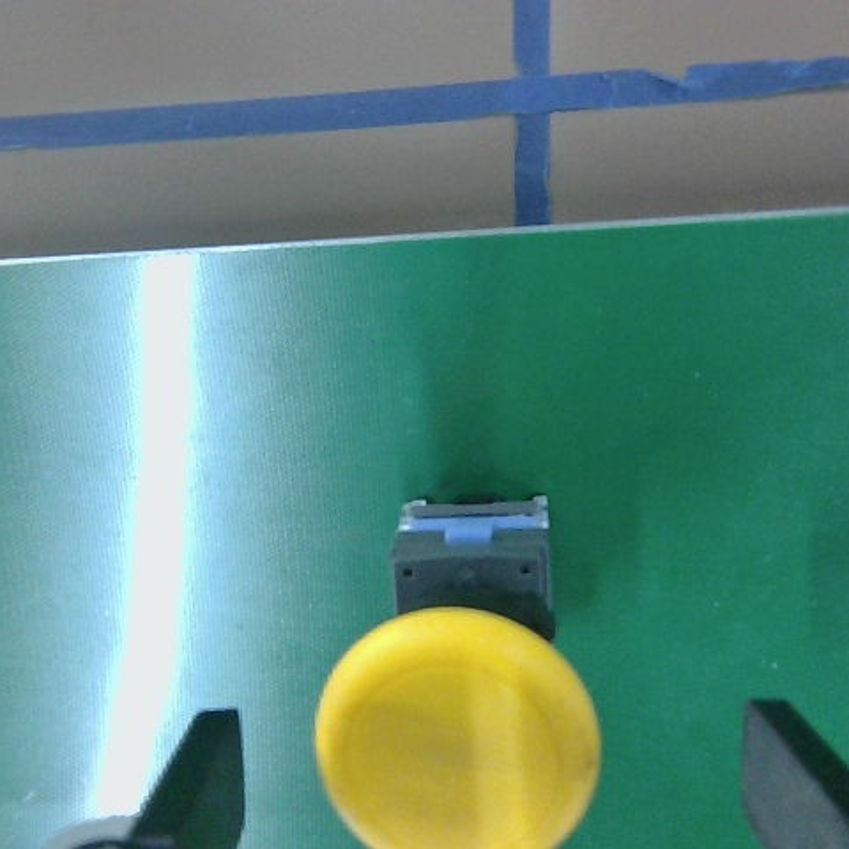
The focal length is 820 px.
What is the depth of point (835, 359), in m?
0.166
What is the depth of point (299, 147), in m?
0.239
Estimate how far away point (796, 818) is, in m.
0.123
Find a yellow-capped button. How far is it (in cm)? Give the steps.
Pixel: (460, 729)
Edges: (317, 728), (598, 728)
Apparent size = 598 - 317 = 281 px
Actual size ≈ 5.2 cm
Distance from the camera = focal length * actual size / apparent size = 820 * 5.2 / 281 = 15.2 cm
